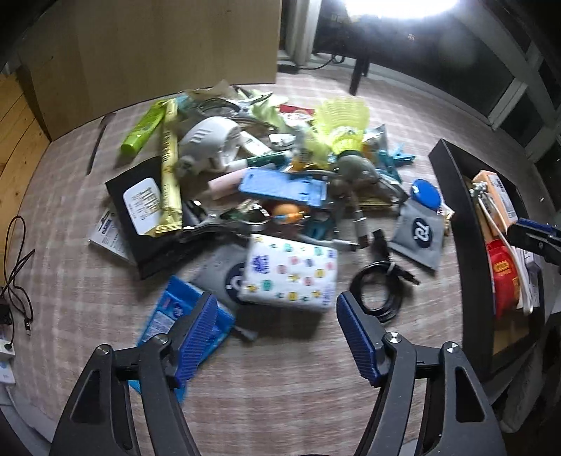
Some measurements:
(1) What depth would a depth sensor at the camera report for the point at (x=198, y=109), in cm? Just the number.
Solution: 23.0
(2) Tell me how far into the scene the point at (x=357, y=324) sits, measured from the camera. Measure in cm. Just the number.
Solution: 8.4
(3) How far from the point at (x=198, y=109) is the point at (x=357, y=324), in cm? Just the number.
Solution: 28.5
(4) Depth to the point at (x=147, y=333), please. Measure in cm. Just the number.
Solution: 14.8
(5) What distance separates the point at (x=106, y=320) from the camera, in cm? Just the number.
Solution: 15.1
(6) Quick one: the point at (x=135, y=109) nearer the lens than the point at (x=225, y=161)?
Solution: no
(7) please estimate depth for the point at (x=265, y=176)
Measure in cm. Just the number.
Solution: 19.2
(8) Estimate, in the real 3D scene, the distance from the point at (x=265, y=176) to the point at (x=135, y=109). Measure in cm. Just the number.
Solution: 30.9
